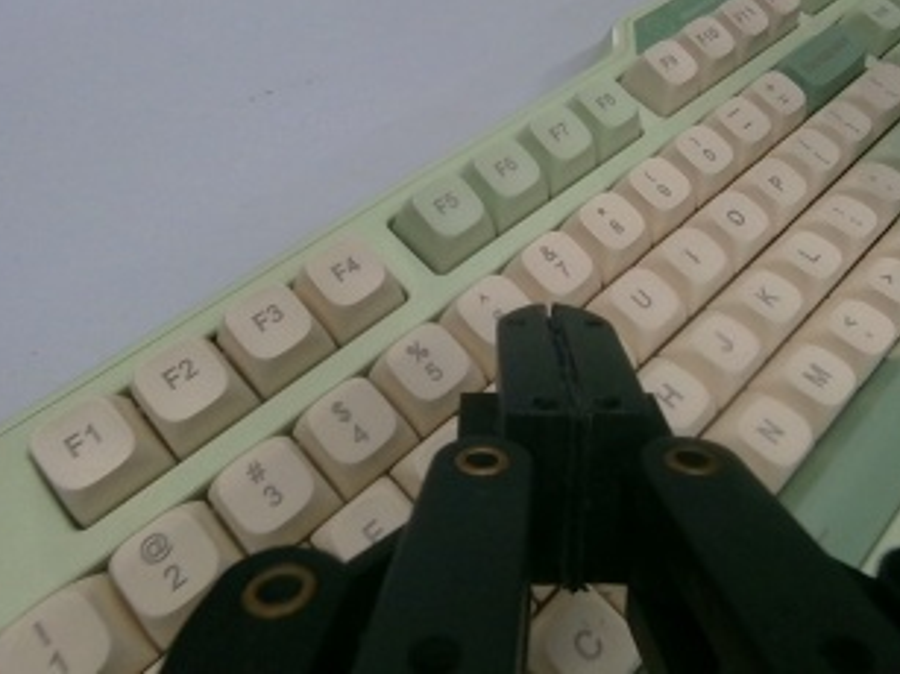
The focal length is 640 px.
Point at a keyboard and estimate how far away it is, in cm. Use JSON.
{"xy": [734, 197], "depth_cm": 16.2}
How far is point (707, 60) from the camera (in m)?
0.19
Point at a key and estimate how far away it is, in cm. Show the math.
Location: (98, 452)
Edge pixels: (68, 411), (127, 495)
Apparent span = √((127 − 68)² + (495 − 411)²) = 103 px
Real span ≈ 1.8 cm
Distance = focal length × real span ÷ apparent span = 640 × 1.8 ÷ 103 = 11.2 cm
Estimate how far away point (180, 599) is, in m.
0.10
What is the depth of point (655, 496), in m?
0.07
